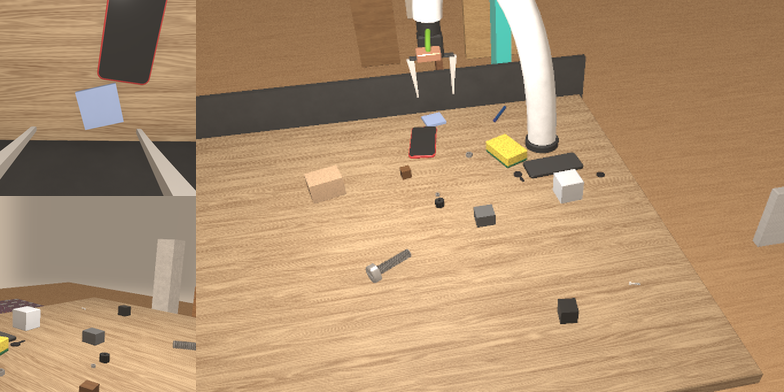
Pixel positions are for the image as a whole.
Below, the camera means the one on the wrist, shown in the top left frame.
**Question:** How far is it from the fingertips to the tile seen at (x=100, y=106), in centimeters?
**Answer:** roughly 7.6 centimeters

